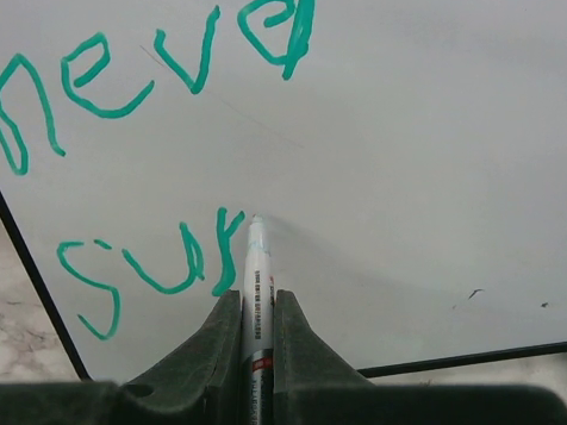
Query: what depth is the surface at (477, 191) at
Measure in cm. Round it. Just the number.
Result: 19
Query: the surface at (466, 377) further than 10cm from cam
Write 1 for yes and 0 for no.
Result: 1
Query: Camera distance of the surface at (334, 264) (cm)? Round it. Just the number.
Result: 20
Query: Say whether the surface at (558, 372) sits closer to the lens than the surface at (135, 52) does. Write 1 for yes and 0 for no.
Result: 0
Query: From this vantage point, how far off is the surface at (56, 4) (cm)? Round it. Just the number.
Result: 18
